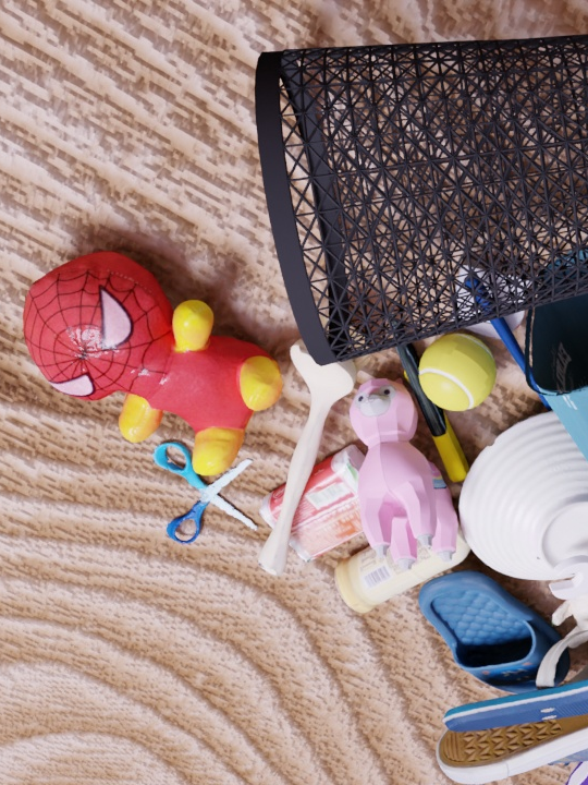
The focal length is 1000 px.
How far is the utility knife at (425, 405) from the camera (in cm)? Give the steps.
Opposite edges: (402, 342), (462, 481)
Physical span parallel to the image plane: about 13.3 cm
Apparent span = sqrt((462 - 402)^2 + (481 - 342)^2) = 151 px
Distance from the camera = focal length * physical span / apparent span = 1000 * 13.3 / 151 = 88.1 cm
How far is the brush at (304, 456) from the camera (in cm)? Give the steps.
Opposite edges: (301, 341), (267, 572)
Physical span parallel to the image plane: about 20.4 cm
Apparent span = sqrt((301 - 267)^2 + (572 - 341)^2) = 233 px
Distance from the camera = focal length * physical span / apparent span = 1000 * 20.4 / 233 = 87.6 cm
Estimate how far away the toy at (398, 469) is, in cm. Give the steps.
Opposite edges: (372, 378), (412, 563)
Physical span parallel to the image plane: about 16.6 cm
Apparent span = sqrt((412 - 372)^2 + (563 - 378)^2) = 189 px
Distance from the camera = focal length * physical span / apparent span = 1000 * 16.6 / 189 = 87.8 cm
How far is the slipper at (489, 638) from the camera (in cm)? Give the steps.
Opposite edges: (421, 587), (537, 674)
Physical span parallel to the image plane: about 14.2 cm
Apparent span = sqrt((537 - 421)^2 + (674 - 587)^2) = 145 px
Distance from the camera = focal length * physical span / apparent span = 1000 * 14.2 / 145 = 97.9 cm
